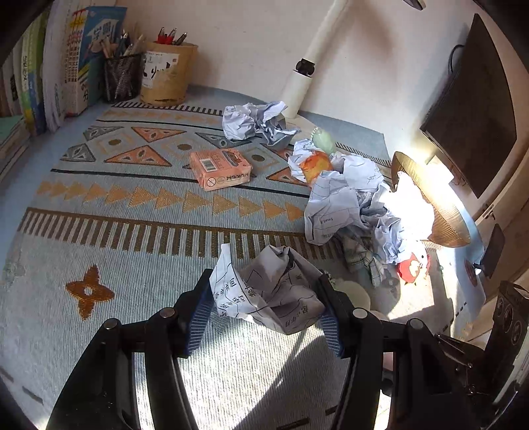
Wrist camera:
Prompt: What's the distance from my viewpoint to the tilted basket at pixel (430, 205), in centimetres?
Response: Roughly 20.1cm.

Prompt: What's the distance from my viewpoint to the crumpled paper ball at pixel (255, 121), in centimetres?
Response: Roughly 25.6cm.

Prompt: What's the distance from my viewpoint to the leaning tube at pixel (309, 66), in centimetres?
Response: Roughly 29.6cm.

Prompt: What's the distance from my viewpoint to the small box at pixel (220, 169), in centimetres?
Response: Roughly 19.3cm.

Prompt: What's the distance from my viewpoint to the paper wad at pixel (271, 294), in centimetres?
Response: Roughly 9.2cm.

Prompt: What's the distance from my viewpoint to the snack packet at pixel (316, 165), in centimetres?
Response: Roughly 19.6cm.

